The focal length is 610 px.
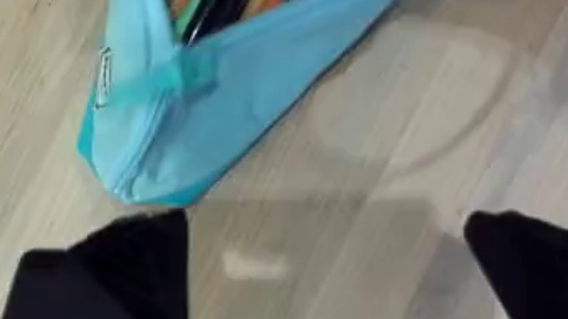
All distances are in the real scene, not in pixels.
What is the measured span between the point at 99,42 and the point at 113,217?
11.0cm

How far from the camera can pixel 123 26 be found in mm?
293

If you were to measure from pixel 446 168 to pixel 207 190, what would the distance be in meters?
0.136

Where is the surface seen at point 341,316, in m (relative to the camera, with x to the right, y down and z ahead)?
(0.032, 0.089, 0.351)

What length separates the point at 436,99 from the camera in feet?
1.215

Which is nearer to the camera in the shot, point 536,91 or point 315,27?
point 315,27

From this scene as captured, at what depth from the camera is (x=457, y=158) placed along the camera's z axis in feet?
1.199

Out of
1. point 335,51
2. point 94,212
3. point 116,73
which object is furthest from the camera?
point 94,212

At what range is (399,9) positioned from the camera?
0.378m

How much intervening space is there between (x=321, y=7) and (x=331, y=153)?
0.309 ft

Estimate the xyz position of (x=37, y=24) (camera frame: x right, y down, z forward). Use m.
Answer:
(-0.155, -0.086, 0.372)

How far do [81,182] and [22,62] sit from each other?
8.6cm

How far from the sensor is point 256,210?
1.176 feet

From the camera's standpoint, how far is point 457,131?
1.207ft

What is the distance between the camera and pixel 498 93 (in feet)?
1.219

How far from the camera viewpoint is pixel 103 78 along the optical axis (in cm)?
31.2

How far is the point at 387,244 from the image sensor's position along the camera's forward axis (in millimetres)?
358

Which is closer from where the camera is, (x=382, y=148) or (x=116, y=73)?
(x=116, y=73)

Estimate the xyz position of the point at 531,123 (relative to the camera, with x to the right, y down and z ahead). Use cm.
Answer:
(13.7, -2.0, 36.9)

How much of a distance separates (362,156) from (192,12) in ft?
0.416

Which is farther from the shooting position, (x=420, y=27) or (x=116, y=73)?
(x=420, y=27)

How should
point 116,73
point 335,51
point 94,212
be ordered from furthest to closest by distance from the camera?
1. point 94,212
2. point 335,51
3. point 116,73

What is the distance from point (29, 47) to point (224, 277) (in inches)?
7.43
